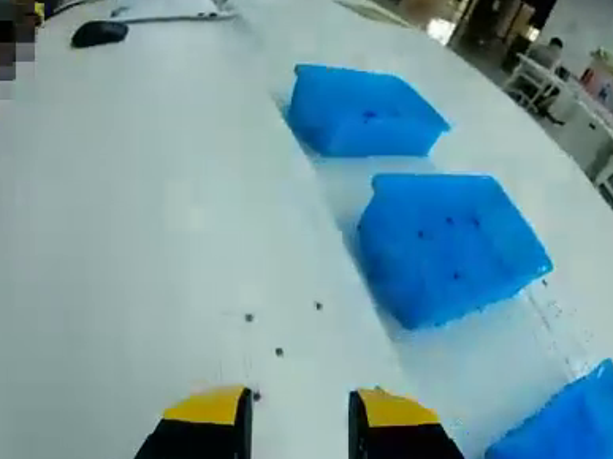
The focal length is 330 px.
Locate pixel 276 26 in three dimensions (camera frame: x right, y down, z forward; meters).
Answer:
(-0.063, -0.442, 0.629)

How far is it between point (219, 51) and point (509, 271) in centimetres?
51.5

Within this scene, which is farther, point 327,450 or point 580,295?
point 580,295

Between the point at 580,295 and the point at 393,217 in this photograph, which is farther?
the point at 580,295

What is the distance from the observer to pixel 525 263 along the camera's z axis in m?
0.283

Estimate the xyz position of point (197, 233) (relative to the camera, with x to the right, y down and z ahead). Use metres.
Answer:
(-0.085, 0.003, 0.253)

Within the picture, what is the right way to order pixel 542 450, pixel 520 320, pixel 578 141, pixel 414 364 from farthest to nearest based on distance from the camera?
pixel 578 141, pixel 520 320, pixel 414 364, pixel 542 450

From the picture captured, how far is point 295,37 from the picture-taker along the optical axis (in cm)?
60.4

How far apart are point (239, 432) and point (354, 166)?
316 millimetres

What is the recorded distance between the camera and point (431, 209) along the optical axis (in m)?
0.318

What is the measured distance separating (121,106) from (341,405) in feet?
1.241

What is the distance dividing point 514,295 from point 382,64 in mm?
530

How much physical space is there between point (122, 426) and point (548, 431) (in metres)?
0.284

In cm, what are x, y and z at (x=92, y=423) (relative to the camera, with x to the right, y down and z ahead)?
(-12.8, 11.7, 14.6)

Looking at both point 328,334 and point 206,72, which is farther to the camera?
point 206,72

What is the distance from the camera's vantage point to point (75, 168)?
259 millimetres

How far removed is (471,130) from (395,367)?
478 millimetres

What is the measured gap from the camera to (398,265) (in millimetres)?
242

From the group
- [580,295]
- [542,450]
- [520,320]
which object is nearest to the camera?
[542,450]

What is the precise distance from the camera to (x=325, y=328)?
23.1 centimetres

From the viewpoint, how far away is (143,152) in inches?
11.54

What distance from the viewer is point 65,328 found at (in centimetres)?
17.5

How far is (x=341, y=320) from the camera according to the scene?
0.238 m
